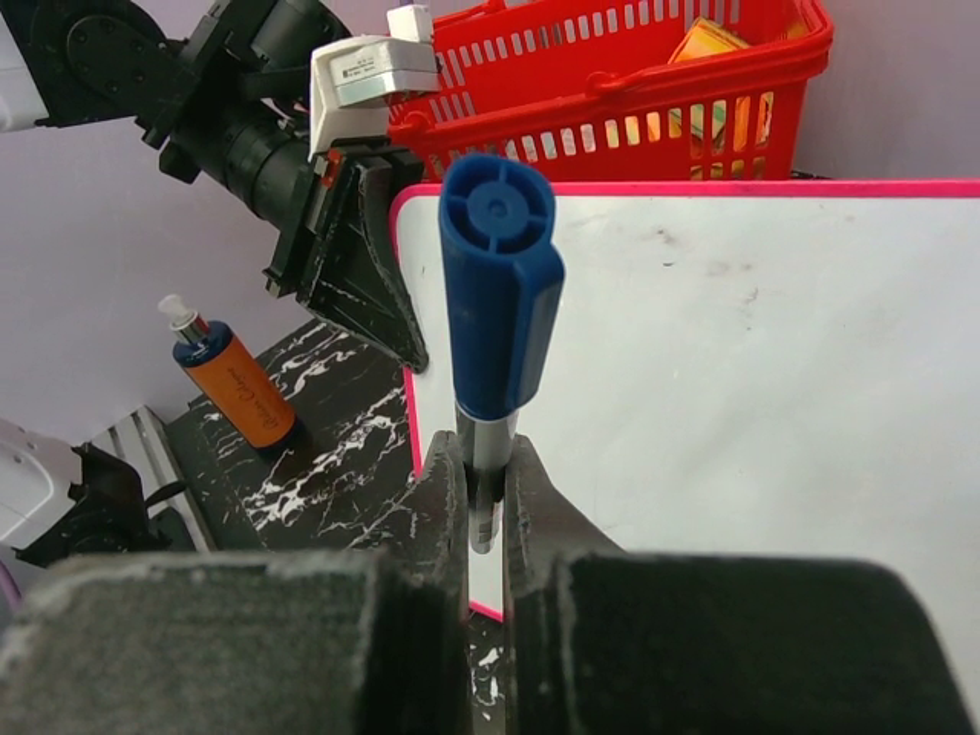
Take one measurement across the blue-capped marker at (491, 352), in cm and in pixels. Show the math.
True span ≈ 1.4 cm
Edge pixels: (452, 356), (547, 347)
Span in the image = sqrt((547 - 452)^2 + (356 - 347)^2) = 95 px
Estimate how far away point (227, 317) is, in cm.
74.9
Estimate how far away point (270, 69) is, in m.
0.333
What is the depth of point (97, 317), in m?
0.664
